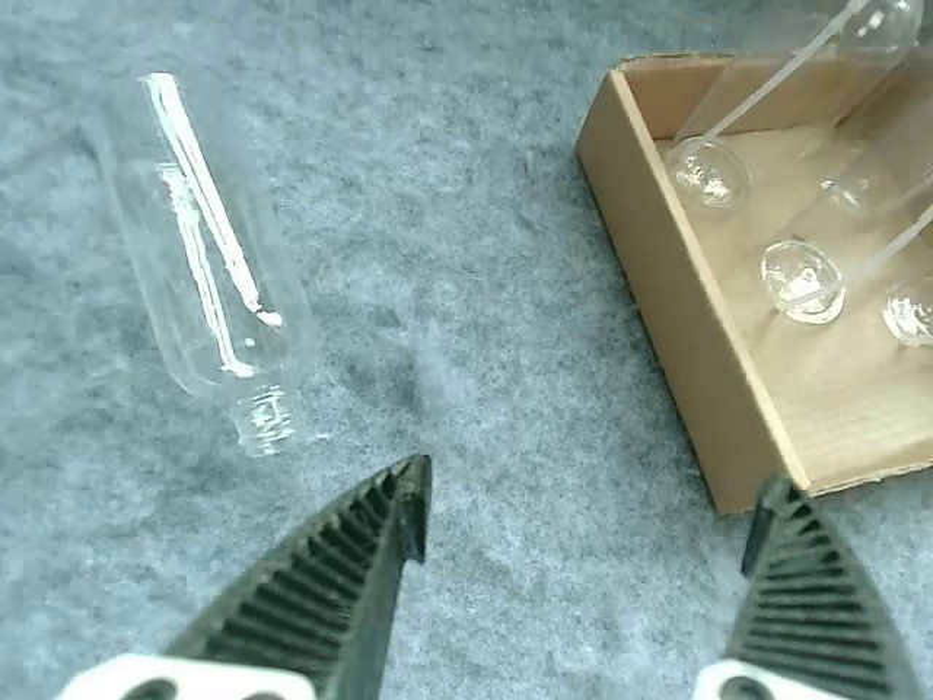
For the bottle near (219, 283), the width is 4.5 centimetres.
In this image, the depth of the cardboard box is roughly 24.4 centimetres.
